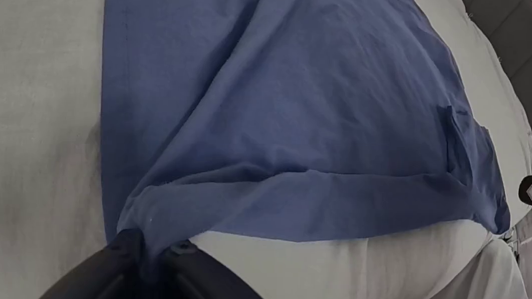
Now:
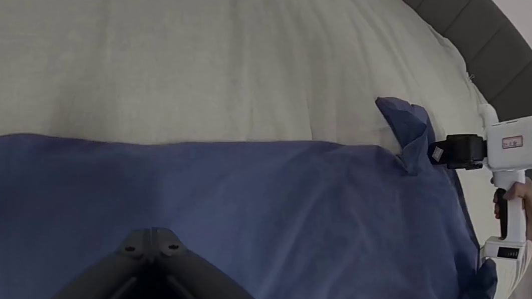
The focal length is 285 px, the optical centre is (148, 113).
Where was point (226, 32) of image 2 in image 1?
out of view
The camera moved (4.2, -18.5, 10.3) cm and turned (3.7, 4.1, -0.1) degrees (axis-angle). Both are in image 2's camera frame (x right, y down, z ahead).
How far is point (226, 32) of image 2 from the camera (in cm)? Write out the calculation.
In image 1: out of view, so can't triangulate
Estimated depth ≈ 32.7 cm
